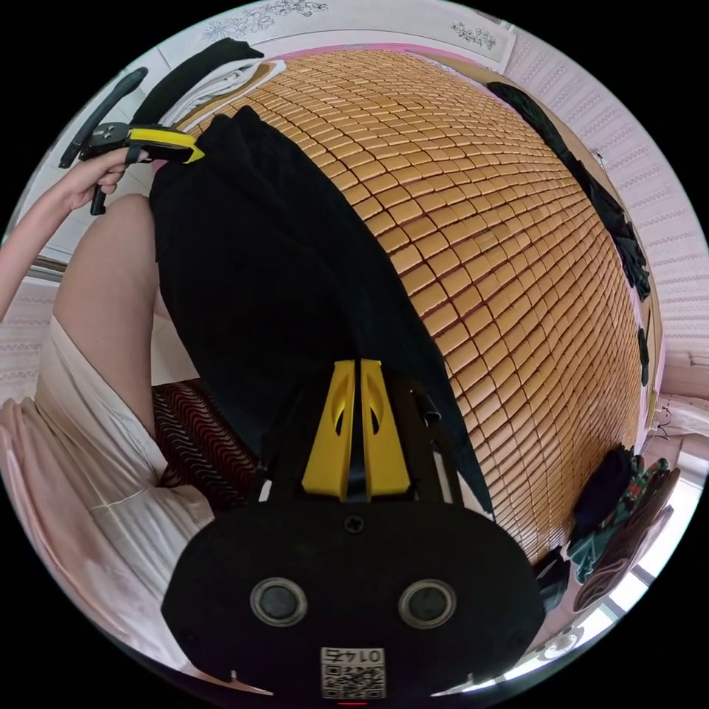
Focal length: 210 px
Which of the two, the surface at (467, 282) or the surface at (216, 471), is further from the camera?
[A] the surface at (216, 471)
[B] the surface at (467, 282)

[A]

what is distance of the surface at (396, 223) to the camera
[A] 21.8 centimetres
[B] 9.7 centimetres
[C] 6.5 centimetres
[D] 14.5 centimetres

[A]

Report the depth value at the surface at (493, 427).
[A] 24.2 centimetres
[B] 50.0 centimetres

[A]

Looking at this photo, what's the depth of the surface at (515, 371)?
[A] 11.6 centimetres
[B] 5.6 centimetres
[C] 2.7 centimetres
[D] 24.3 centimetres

[D]

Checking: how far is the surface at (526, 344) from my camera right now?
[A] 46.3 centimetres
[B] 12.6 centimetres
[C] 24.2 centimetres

[C]

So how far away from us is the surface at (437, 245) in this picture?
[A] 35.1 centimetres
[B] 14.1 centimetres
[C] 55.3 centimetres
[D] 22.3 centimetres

[D]

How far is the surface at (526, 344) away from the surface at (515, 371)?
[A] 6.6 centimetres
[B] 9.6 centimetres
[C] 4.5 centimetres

[C]

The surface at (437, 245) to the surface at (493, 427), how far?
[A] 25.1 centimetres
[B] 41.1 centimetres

[A]

